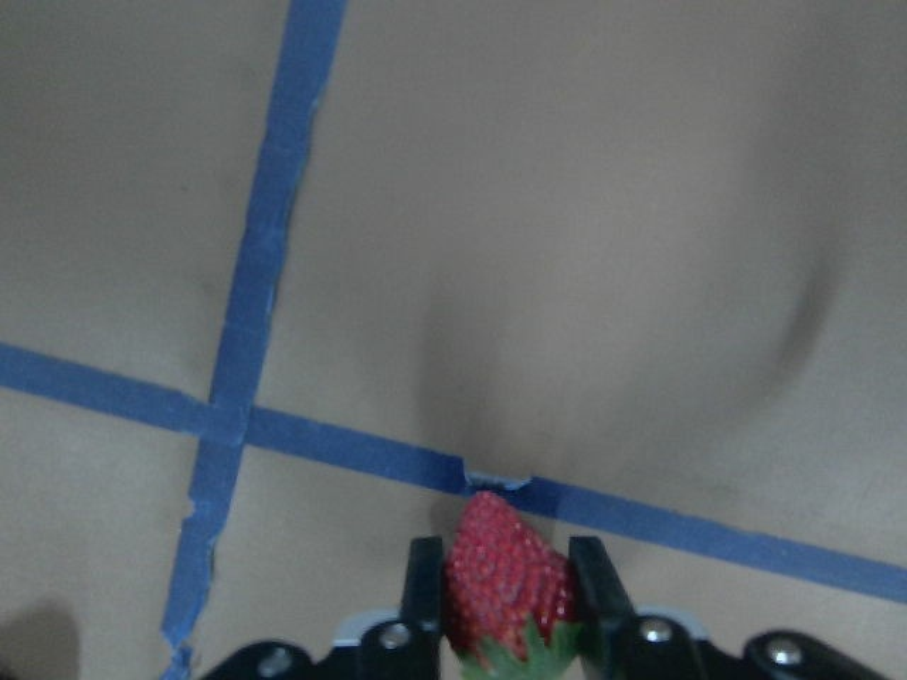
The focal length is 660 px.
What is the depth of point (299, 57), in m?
0.125
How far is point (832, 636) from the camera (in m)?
0.170
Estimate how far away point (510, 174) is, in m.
0.133
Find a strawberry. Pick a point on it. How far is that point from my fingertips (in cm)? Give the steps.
Where the fingertips would meet: at (505, 579), depth ≈ 16.0 cm
Strawberry: at (508, 581), depth ≈ 13.2 cm
Forward = object depth − fingertip depth = 13.2 − 16.0 = -2.8 cm
Right of the fingertips ≈ -0.2 cm
Down from the fingertips ≈ -1.0 cm
Distance = √(forward² + right² + down²) = √((-2.8)² + (-0.2)² + (-1.0)²) = 3.0 cm
